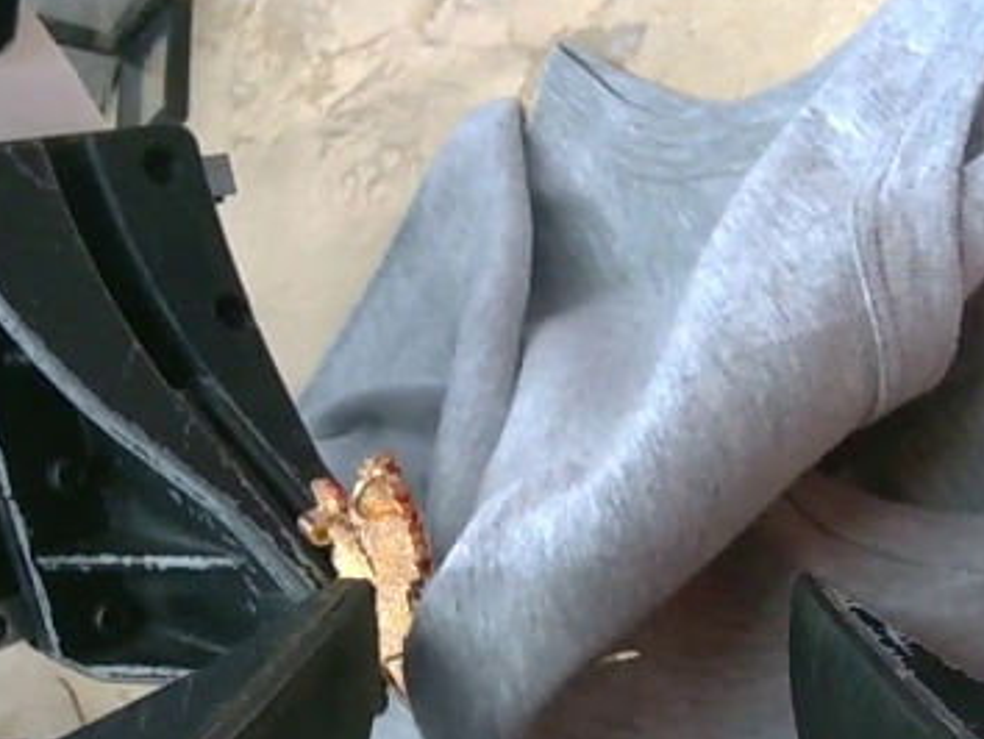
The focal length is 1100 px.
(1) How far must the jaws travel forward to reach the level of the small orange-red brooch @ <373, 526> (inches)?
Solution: The fingertips would draw even with the small orange-red brooch @ <373, 526> after a forward move of 0.7 inches.
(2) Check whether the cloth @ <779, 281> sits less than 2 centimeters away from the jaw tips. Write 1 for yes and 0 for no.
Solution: 0
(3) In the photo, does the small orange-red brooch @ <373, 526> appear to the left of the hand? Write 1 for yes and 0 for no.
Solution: 1
